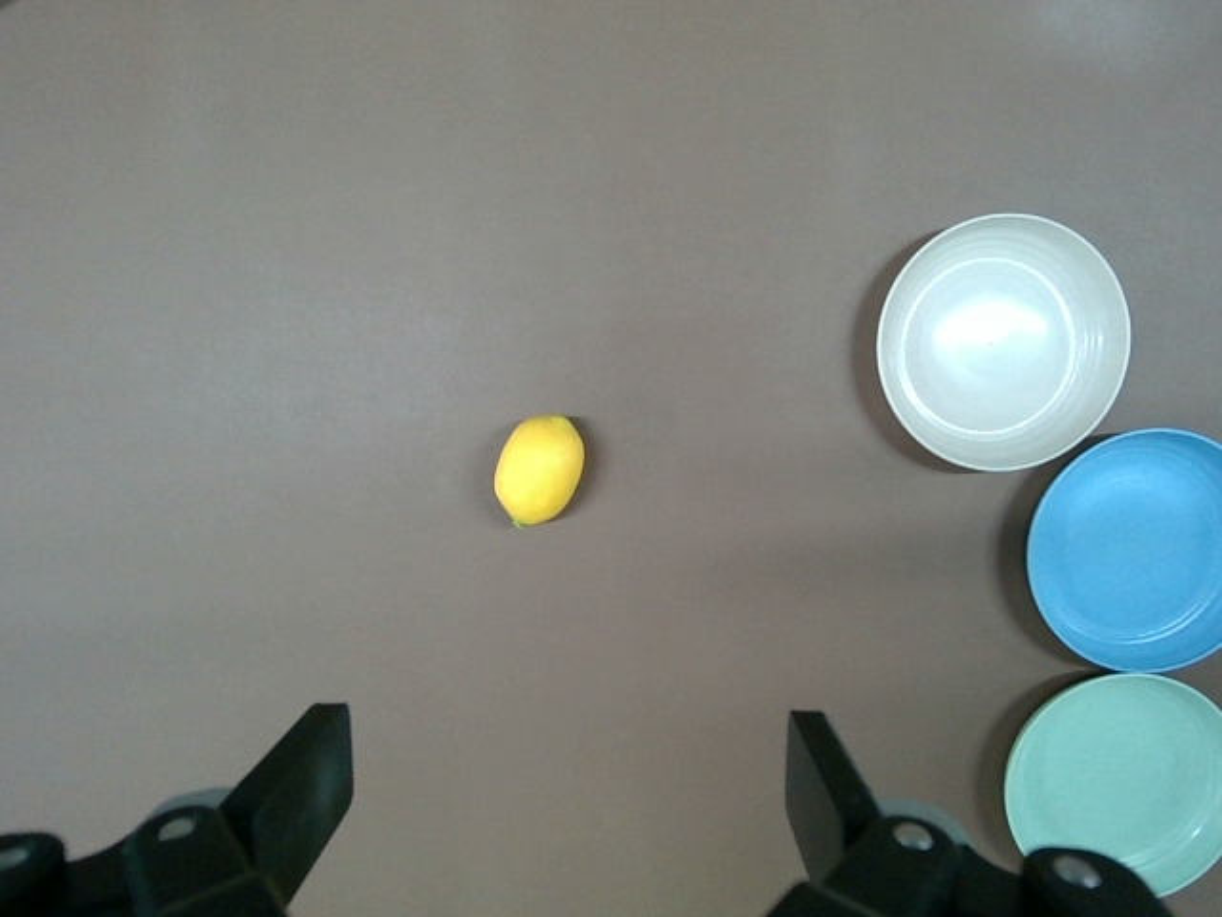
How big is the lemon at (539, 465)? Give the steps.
Real size: about 8.9 cm
Edges: (520, 526), (556, 416)
Size in the image = sqrt((556 - 520)^2 + (526 - 416)^2) = 116 px
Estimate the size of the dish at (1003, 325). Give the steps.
Real size: about 19.7 cm
Edges: (1003, 214), (1003, 469)
Size in the image = 469 - 214 = 255 px
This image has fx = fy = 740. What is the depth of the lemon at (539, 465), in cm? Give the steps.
Depth = focal length * real size / size in the image = 740 * 8.9 / 116 = 56.8 cm
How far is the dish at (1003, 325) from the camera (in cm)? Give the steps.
Depth = focal length * real size / size in the image = 740 * 19.7 / 255 = 57.2 cm
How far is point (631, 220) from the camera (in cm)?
58.6
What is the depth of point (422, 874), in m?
0.634
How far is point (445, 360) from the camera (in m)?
0.595
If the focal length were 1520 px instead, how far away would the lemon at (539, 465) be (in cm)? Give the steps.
Depth = focal length * real size / size in the image = 1520 * 8.9 / 116 = 116.6 cm
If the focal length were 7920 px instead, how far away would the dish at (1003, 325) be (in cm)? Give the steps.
Depth = focal length * real size / size in the image = 7920 * 19.7 / 255 = 611.9 cm
